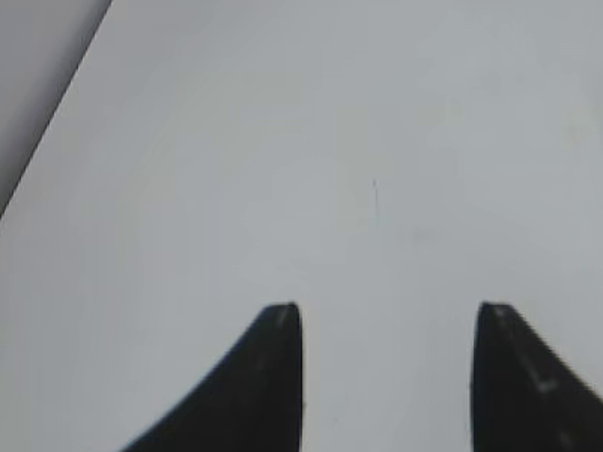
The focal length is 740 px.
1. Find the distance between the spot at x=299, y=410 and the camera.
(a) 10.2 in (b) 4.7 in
b
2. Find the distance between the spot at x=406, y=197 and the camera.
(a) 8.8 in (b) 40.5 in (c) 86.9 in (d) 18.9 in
d
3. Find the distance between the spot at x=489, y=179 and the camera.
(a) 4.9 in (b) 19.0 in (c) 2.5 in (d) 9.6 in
b
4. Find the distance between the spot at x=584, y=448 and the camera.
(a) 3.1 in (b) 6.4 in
a
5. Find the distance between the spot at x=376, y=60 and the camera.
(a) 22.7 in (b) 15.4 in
a
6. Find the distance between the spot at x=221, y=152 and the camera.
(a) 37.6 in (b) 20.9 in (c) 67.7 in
b
